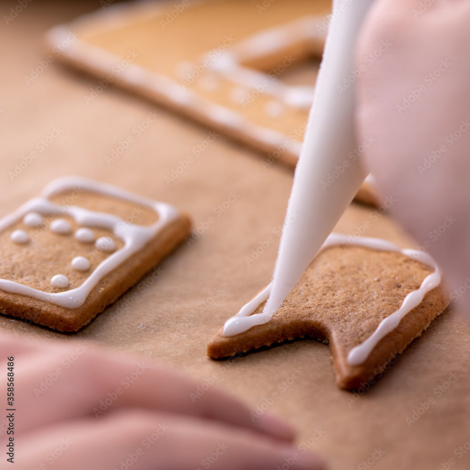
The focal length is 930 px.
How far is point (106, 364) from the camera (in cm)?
18.3
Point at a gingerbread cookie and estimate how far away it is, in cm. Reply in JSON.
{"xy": [346, 309], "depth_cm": 22.8}
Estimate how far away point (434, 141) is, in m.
0.180
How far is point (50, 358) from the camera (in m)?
0.181
